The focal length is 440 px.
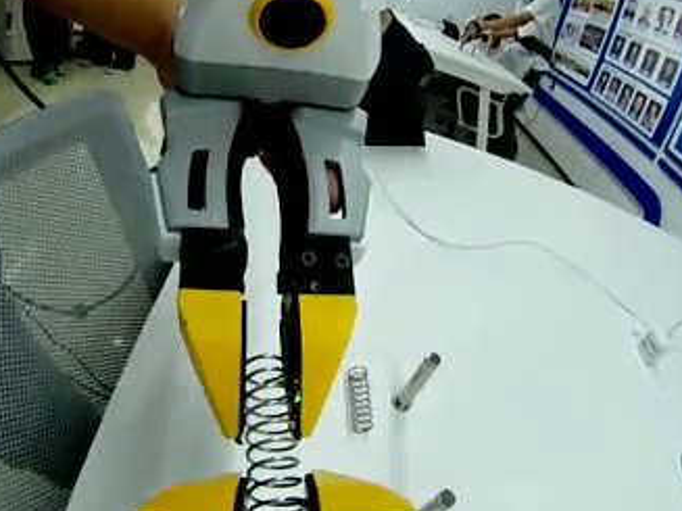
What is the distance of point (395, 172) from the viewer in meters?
0.659

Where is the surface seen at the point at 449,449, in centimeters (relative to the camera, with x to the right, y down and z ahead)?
(8.6, 14.6, 30.6)

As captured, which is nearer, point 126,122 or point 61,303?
point 61,303

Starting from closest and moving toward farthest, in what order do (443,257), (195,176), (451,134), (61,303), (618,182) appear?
(195,176) → (61,303) → (443,257) → (451,134) → (618,182)

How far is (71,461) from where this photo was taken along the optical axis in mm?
264

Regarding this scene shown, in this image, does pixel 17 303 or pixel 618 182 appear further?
pixel 618 182

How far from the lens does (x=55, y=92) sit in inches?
91.34

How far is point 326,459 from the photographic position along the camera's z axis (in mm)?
273

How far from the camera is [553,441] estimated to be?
337 mm

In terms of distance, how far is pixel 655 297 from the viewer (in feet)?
2.082

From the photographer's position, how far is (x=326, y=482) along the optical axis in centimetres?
10.2

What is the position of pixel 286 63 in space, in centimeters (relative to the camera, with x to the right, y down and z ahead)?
(-1.8, -6.9, 14.7)

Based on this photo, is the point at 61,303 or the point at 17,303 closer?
the point at 17,303

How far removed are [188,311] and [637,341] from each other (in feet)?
1.985

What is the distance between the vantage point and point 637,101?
8.488 ft

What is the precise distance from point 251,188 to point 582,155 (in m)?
3.604

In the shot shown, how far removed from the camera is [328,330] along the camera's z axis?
14.2 cm

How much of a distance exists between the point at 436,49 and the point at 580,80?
213.2cm

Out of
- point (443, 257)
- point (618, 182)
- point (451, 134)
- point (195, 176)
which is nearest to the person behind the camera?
point (195, 176)

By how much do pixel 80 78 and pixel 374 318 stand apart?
3.201 metres

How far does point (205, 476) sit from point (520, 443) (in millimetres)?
254

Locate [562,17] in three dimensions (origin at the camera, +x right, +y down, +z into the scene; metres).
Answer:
(2.377, -2.435, 3.674)

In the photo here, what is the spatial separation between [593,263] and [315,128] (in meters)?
0.633
